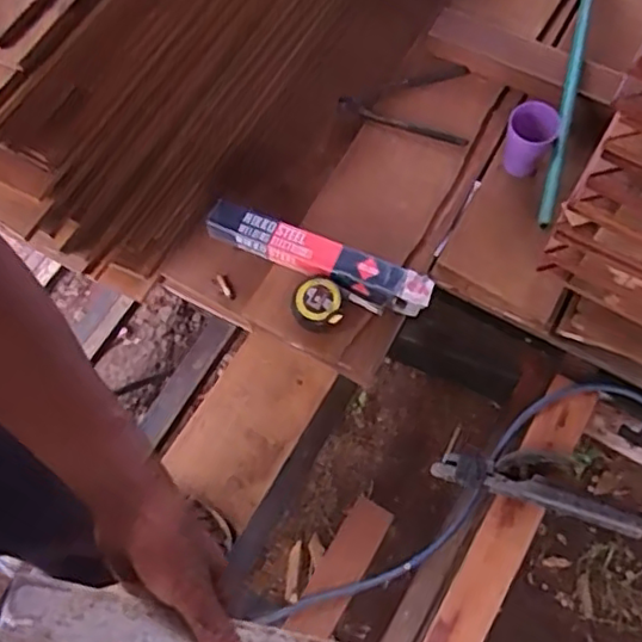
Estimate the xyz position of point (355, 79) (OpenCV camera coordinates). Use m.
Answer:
(0.057, -0.403, 1.191)

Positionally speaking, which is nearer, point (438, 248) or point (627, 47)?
point (438, 248)

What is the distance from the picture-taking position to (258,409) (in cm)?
130.4

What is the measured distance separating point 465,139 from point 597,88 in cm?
21.1

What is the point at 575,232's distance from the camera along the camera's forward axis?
877mm

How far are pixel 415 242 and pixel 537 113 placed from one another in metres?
0.26

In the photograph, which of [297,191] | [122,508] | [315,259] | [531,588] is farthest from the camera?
[531,588]

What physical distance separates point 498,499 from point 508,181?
47.4cm

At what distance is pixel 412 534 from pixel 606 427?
2.370 ft

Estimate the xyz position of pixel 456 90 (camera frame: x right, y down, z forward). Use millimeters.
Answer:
(219, -373, 1154)

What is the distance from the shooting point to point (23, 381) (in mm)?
457

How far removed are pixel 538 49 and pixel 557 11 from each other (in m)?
0.12

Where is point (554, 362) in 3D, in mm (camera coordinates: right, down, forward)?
(367, 65, 1133)

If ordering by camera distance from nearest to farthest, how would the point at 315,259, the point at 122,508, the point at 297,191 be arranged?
the point at 122,508, the point at 315,259, the point at 297,191

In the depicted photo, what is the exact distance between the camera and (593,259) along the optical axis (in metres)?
0.90

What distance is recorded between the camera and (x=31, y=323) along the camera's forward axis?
45.8 centimetres

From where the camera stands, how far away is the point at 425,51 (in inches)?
46.03

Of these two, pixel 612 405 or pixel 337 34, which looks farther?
pixel 337 34

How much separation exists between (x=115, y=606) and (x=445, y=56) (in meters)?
0.99

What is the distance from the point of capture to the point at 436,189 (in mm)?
1139

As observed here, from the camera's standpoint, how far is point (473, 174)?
112.5 centimetres

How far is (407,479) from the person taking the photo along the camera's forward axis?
5.477ft
